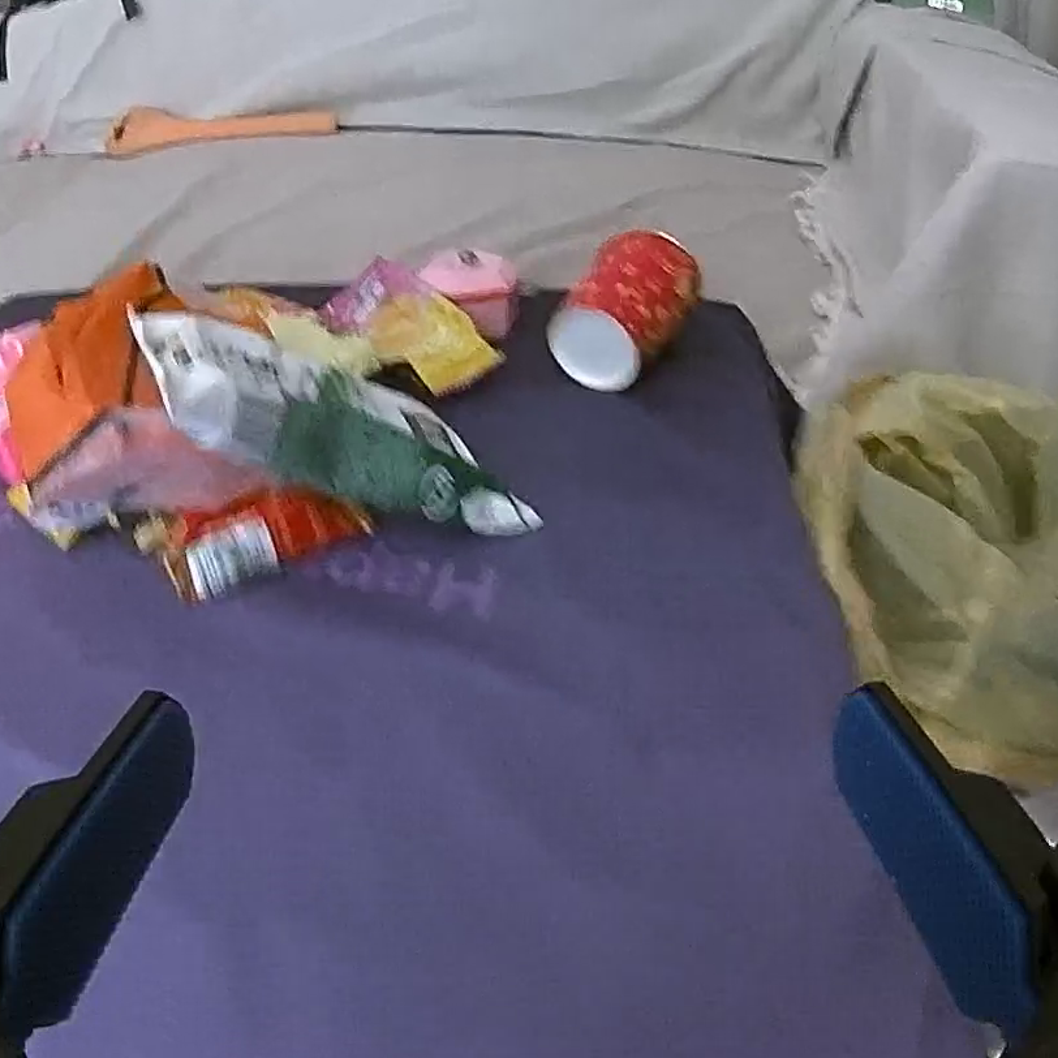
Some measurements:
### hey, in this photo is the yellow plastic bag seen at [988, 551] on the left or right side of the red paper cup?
right

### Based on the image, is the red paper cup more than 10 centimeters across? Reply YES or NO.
NO

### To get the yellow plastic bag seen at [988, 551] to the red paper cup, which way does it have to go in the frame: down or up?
up

